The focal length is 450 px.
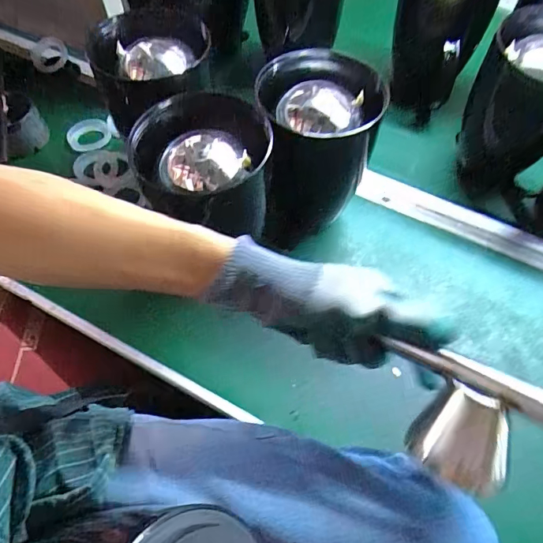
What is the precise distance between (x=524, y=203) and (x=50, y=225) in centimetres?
57.2

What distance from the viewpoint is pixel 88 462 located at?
0.343 m

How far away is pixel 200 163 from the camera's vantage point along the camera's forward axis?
40.1cm

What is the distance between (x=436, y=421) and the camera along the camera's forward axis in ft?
0.911

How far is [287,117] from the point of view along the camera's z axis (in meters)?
0.452

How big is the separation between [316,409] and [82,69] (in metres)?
0.663

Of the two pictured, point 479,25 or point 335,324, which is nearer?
point 335,324

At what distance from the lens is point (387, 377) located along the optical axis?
0.493 metres

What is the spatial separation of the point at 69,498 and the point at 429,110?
2.169 ft

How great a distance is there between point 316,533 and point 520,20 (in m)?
0.563

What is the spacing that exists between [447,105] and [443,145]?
0.058 m

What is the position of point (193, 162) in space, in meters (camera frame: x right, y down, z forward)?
(-0.071, -0.099, 0.404)

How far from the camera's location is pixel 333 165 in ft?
1.484

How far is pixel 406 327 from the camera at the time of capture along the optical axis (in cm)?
28.4

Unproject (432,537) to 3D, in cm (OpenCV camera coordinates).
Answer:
(10.1, 16.6, 27.8)

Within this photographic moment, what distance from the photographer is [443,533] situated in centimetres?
28.0

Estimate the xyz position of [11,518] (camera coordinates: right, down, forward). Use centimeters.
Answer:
(-19.1, 18.1, 32.8)

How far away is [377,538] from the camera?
11.05 inches

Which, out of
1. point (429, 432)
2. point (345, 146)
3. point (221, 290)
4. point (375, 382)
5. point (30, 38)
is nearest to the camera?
point (429, 432)

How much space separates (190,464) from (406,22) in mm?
617

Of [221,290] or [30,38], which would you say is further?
[30,38]

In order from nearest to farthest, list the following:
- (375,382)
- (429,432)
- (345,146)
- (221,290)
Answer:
(429,432)
(221,290)
(345,146)
(375,382)

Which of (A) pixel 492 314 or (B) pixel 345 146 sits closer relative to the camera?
(B) pixel 345 146
